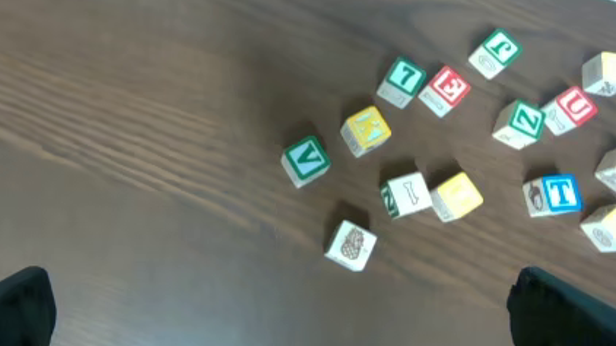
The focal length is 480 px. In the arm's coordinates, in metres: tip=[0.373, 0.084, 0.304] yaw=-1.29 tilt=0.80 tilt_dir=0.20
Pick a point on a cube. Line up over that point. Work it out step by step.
Cube: at (353, 241)
Where the gripper would land: (244, 297)
Error right in the picture ≈ 0.085 m
Error up in the picture ≈ 0.042 m
Picture right, in the arm's axes = (cos(yaw), sin(yaw)) = (cos(-1.29), sin(-1.29)) = (0.277, -0.961)
Picture up, in the arm's axes = (-sin(yaw), cos(yaw)) = (0.961, 0.277)
Move = error right × picture right + error up × picture up = 0.085 × (0.277, -0.961) + 0.042 × (0.961, 0.277) = (0.064, -0.070) m
Target = tip + move = (0.373, 0.084) + (0.064, -0.070) = (0.437, 0.014) m
Length of the move = √(0.064² + (-0.070)²) = 0.095 m
Already lined up (within 0.02 m)? 0.095 ≥ 0.02, so no
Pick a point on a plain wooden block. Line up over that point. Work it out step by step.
Plain wooden block: at (367, 132)
Where the gripper would land: (244, 297)
Error right in the picture ≈ 0.100 m
Error up in the picture ≈ 0.135 m
Picture right, in the arm's axes = (cos(yaw), sin(yaw)) = (cos(-1.29), sin(-1.29)) = (0.277, -0.961)
Picture up, in the arm's axes = (-sin(yaw), cos(yaw)) = (0.961, 0.277)
Move = error right × picture right + error up × picture up = 0.100 × (0.277, -0.961) + 0.135 × (0.961, 0.277) = (0.157, -0.059) m
Target = tip + move = (0.373, 0.084) + (0.157, -0.059) = (0.530, 0.025) m
Length of the move = √(0.157² + (-0.059)²) = 0.168 m
Already lined up (within 0.02 m)? 0.168 ≥ 0.02, so no
